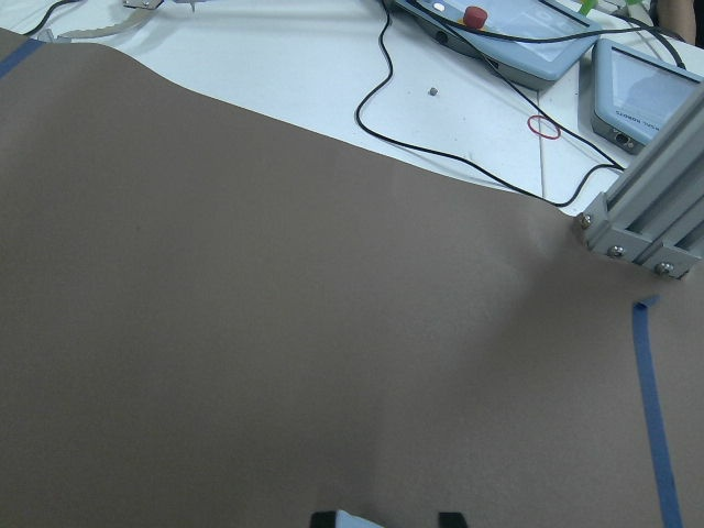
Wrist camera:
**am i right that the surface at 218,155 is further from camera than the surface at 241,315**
yes

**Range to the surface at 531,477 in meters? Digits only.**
0.226

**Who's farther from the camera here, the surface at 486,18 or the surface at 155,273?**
surface at 486,18

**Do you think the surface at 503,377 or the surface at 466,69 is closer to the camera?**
surface at 503,377

